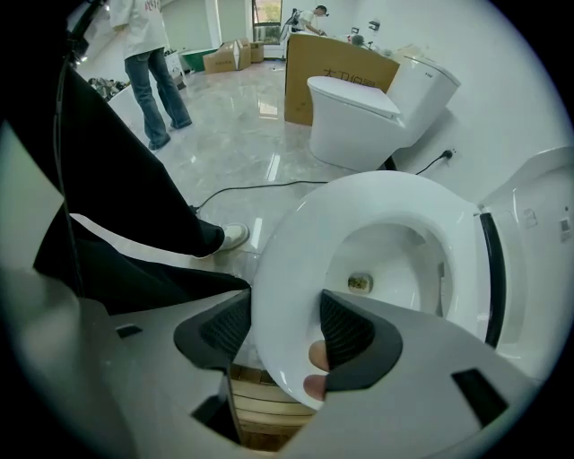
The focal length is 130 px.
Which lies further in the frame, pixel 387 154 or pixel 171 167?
pixel 171 167

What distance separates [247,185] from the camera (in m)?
0.72

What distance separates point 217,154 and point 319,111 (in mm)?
680

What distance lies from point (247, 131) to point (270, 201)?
651 mm

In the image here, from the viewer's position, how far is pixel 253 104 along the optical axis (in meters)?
1.04

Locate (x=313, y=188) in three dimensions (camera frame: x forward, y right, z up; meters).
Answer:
(0.735, 0.156, 0.213)

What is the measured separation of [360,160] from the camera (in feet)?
2.31

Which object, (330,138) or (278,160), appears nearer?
(330,138)

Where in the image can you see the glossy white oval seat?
[287,269]

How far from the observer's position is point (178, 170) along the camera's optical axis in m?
0.74

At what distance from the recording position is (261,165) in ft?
2.53

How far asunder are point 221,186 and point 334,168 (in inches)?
27.30

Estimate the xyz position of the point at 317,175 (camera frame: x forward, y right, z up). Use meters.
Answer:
(0.768, 0.193, 0.307)

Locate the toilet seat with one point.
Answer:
[292,237]

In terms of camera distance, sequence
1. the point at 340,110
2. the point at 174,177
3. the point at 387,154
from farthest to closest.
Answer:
the point at 174,177, the point at 387,154, the point at 340,110

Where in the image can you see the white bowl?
(395, 252)

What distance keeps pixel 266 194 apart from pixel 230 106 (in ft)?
3.83

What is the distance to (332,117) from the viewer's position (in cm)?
51.4

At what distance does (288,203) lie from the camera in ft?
2.29

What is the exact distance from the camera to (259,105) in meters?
1.03
